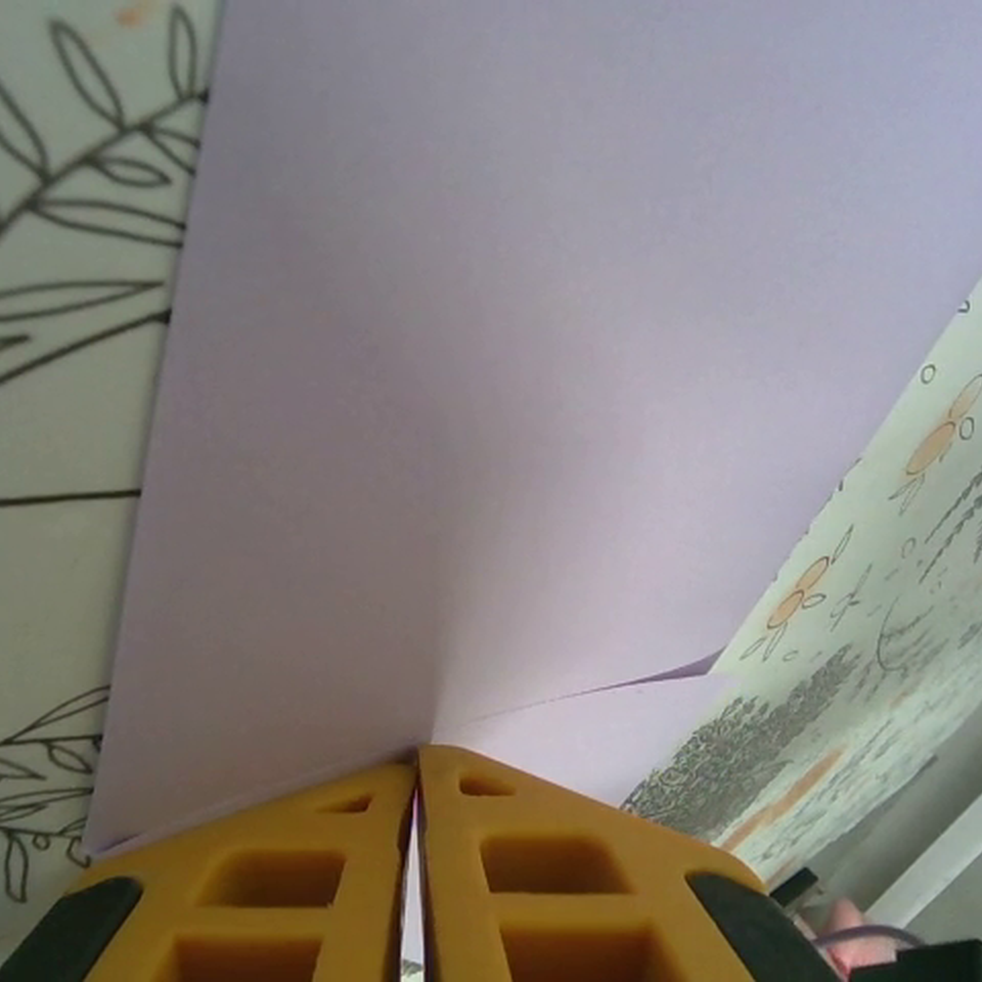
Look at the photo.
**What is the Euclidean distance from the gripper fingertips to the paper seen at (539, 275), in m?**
0.062m.

